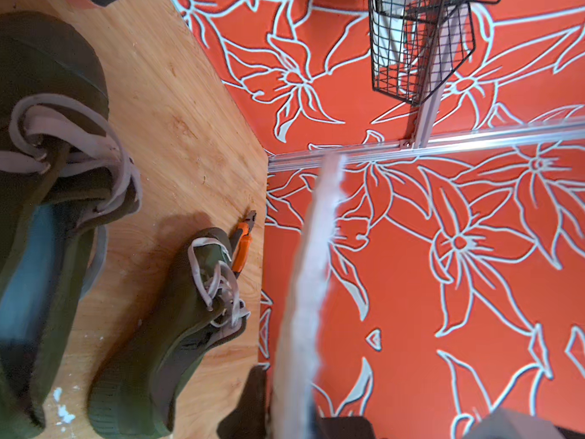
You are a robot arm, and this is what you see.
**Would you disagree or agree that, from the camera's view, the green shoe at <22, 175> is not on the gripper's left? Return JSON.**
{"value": "disagree"}

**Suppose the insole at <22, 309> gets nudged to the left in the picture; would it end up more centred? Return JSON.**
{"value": "no"}

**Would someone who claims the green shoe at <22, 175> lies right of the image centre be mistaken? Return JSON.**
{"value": "yes"}

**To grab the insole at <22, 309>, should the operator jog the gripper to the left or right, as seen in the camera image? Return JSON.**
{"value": "left"}

